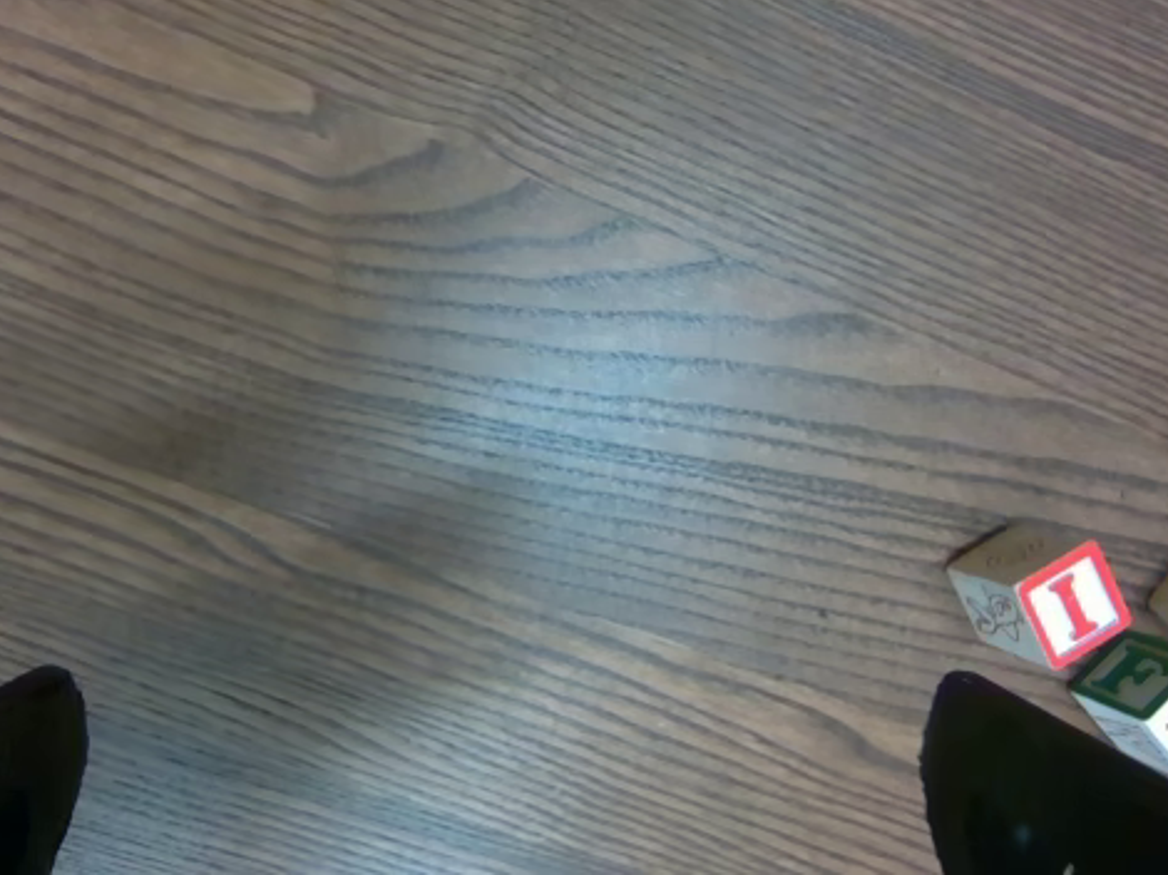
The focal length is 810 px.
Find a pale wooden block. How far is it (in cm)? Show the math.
Position in the image: (1032, 577)
Endpoints: (974, 628), (1105, 562)
Span in the image = √((1105 − 974)² + (628 − 562)²) = 147 px
True span ≈ 4.2 cm
Depth = focal length × true span ÷ span in the image = 810 × 4.2 ÷ 147 = 23.1 cm
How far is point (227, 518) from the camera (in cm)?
23.7
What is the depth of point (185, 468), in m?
0.235
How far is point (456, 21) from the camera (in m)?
0.241
